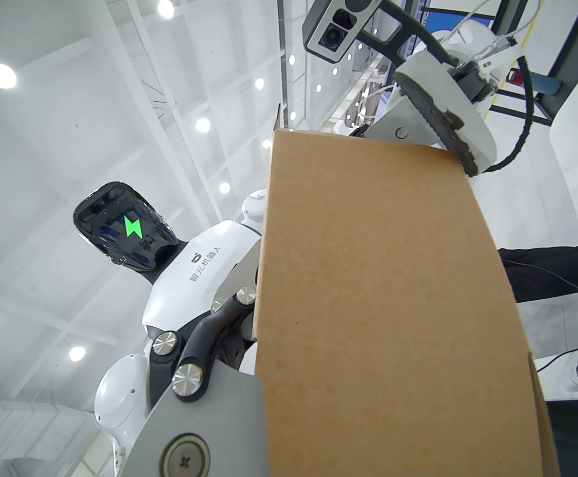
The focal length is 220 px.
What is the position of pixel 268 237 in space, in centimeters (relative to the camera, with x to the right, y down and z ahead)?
(-0.4, 0.3, 6.7)

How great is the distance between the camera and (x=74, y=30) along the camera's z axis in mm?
2364

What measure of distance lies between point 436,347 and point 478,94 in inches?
5.26

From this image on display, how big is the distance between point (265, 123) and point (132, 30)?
2730mm

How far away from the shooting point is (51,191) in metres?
2.864

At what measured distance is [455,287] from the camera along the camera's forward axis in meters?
0.062

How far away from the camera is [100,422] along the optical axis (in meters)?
0.296

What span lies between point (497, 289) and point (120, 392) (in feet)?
1.538

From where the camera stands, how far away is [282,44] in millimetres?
4510

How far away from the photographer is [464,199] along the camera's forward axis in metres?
0.079

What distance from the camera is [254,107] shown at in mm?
4542

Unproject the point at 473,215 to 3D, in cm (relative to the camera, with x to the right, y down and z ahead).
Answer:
(7.3, -0.5, 7.6)

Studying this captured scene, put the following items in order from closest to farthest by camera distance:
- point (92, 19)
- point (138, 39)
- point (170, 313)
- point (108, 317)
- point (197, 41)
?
1. point (170, 313)
2. point (92, 19)
3. point (138, 39)
4. point (197, 41)
5. point (108, 317)

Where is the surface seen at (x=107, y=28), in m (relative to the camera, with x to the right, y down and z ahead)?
(-2.154, -2.528, 2.481)

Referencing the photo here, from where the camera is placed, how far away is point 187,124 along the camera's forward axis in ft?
12.301

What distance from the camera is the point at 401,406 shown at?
0.047 meters

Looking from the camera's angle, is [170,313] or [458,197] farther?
[170,313]

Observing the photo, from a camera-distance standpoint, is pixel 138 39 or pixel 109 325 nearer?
pixel 138 39

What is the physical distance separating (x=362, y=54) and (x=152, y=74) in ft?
19.734

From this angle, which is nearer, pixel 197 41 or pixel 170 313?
pixel 170 313

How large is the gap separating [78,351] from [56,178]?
3.123 metres

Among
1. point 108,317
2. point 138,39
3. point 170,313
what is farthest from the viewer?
point 108,317

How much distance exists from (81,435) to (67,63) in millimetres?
6450
